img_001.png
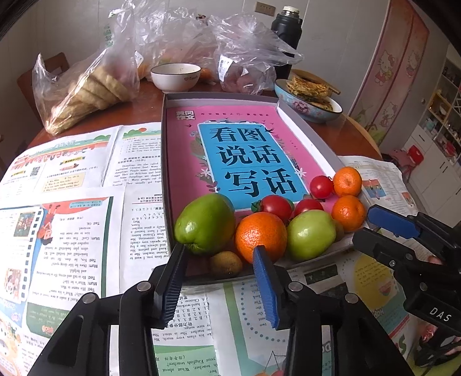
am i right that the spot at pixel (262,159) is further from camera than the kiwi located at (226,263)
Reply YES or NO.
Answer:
YES
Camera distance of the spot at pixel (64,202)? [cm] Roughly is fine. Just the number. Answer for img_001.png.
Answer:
16
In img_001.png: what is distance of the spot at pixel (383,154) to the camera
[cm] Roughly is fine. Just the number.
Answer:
202
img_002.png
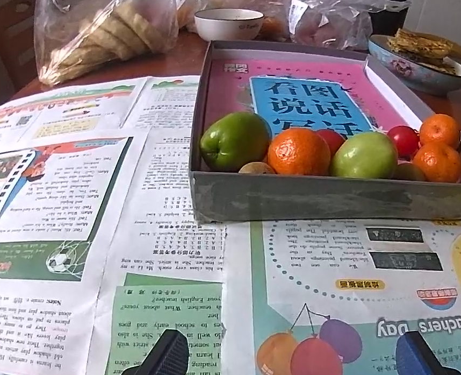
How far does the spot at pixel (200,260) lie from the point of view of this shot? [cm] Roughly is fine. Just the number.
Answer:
19
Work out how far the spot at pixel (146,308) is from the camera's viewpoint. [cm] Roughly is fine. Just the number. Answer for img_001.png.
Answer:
6
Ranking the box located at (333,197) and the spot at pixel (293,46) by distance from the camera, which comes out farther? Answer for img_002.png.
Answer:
spot at pixel (293,46)
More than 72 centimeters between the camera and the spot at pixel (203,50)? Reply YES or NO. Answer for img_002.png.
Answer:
NO
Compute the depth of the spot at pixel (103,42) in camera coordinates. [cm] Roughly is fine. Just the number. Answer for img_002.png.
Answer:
44
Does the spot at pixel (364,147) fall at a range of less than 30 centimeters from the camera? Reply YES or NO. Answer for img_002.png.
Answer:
YES
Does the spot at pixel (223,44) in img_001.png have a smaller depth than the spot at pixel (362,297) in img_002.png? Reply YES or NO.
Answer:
NO
